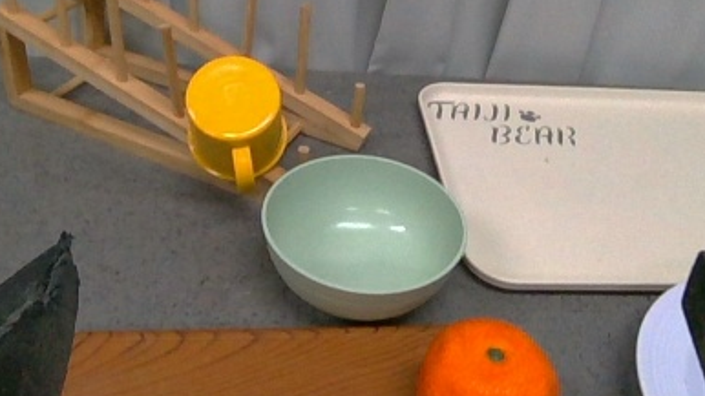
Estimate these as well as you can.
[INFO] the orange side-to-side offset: Right by 77 millimeters.
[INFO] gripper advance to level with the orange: 164 millimeters.
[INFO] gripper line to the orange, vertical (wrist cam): Down by 217 millimeters.
